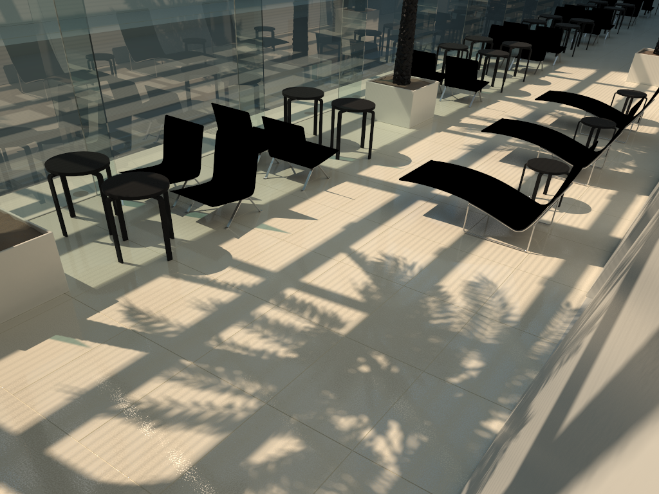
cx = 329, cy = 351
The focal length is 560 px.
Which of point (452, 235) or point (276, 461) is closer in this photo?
point (276, 461)

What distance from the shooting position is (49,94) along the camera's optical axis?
641 cm

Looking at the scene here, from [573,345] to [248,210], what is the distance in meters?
5.38

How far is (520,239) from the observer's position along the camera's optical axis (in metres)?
6.94

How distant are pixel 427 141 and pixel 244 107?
3186 millimetres

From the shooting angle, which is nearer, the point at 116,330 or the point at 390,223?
the point at 116,330

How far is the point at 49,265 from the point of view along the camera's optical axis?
5.31 metres

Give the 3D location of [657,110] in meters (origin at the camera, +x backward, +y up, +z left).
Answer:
(-12.08, 5.19, -7.06)

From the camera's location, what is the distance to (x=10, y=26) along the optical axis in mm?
5812

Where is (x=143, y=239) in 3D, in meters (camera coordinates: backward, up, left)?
(-6.52, 1.30, 2.17)

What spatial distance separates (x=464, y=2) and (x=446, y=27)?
932 millimetres

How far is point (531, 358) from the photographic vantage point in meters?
5.07

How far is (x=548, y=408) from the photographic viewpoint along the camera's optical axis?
1835 millimetres

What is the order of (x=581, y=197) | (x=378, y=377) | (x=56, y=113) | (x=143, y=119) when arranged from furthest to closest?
(x=581, y=197) > (x=143, y=119) > (x=56, y=113) > (x=378, y=377)

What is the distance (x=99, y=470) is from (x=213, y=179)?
457cm

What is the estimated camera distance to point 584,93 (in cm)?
1298

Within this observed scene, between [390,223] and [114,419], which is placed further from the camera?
[390,223]

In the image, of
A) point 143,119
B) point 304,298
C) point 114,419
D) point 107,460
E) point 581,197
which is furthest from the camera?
point 581,197

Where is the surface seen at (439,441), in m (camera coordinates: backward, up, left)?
(-4.23, -0.68, -0.83)

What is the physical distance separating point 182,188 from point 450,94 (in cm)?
776

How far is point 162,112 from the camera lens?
25.5 feet

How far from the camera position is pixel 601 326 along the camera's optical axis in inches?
77.2

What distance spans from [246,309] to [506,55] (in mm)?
10177
